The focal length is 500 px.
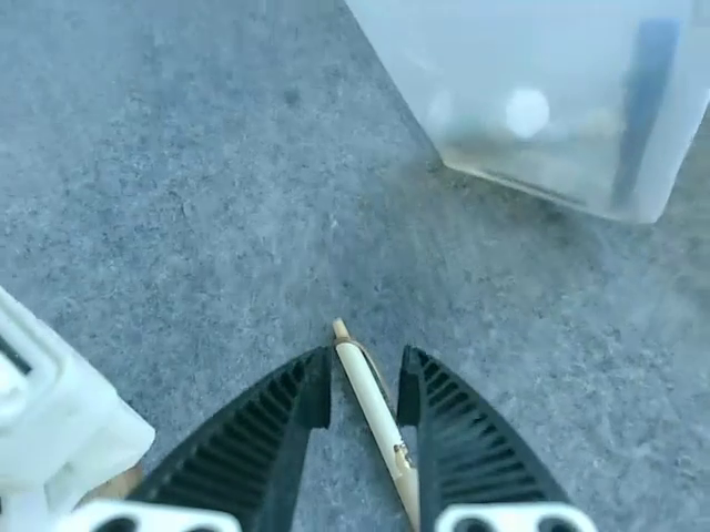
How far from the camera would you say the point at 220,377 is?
0.755ft

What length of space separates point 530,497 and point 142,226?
25.0cm

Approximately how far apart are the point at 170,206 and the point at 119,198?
0.03 meters

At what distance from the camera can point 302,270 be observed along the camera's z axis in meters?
0.26

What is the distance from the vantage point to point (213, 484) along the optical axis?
0.268 feet

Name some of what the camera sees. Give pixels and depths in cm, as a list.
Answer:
- pen (376, 417): 21.5 cm

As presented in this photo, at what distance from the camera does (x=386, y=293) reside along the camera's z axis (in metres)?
0.26

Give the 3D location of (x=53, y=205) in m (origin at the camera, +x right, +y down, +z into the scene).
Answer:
(-0.173, -0.034, 0.276)

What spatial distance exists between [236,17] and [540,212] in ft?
0.91

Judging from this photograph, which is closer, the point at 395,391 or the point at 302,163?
the point at 395,391

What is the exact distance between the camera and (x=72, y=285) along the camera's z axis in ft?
0.82

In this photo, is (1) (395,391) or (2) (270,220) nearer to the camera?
(1) (395,391)

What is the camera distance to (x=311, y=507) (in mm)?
203

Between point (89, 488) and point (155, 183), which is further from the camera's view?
point (155, 183)

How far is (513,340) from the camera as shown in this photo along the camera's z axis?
0.25 metres

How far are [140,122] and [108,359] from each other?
0.526 ft

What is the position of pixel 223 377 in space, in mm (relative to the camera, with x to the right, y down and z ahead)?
(-67, 51, 230)

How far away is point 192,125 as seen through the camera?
12.49 inches
